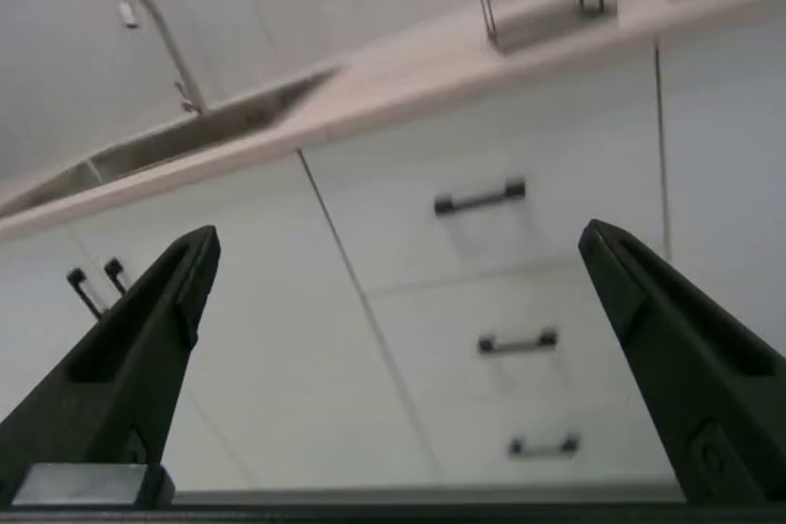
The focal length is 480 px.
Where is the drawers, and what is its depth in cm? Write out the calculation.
Pixel: (479, 200)
Edges: (343, 239), (657, 146)
Apparent size = √((657 − 343)² + (239 − 146)²) = 327 px
Actual size ≈ 36.1 cm
Distance from the camera = focal length × actual size ÷ apparent size = 480 × 36.1 ÷ 327 = 53.0 cm
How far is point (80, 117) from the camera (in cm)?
129.7
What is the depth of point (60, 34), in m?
1.172
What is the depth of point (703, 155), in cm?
48.0
